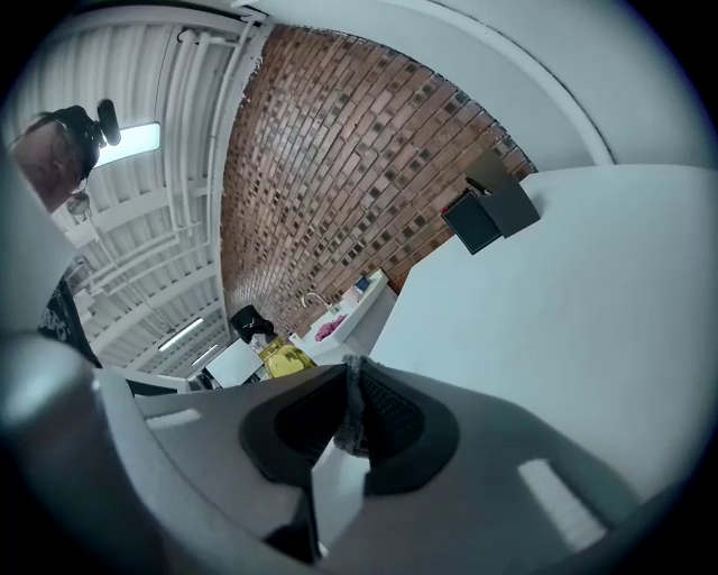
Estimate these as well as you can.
The estimated distance from the thin grey cloth at pixel 351,407 to pixel 349,240 is 88.5 centimetres.
The picture puts pixel 325,293 at a depth of 125.3 centimetres.
In the real scene, pixel 228,347 and pixel 213,263 are separated by 200.1 centimetres, point to point.
Comparing pixel 444,289 and pixel 213,263, the smaller distance from the camera belongs to pixel 444,289.
Relative to the camera, the thin grey cloth at pixel 351,407 sits at a depth of 9.9 centimetres.
Judging by eye, pixel 238,209 is 129.6 centimetres from the camera.
Measured from the camera, pixel 349,240 is 92.5 centimetres away.
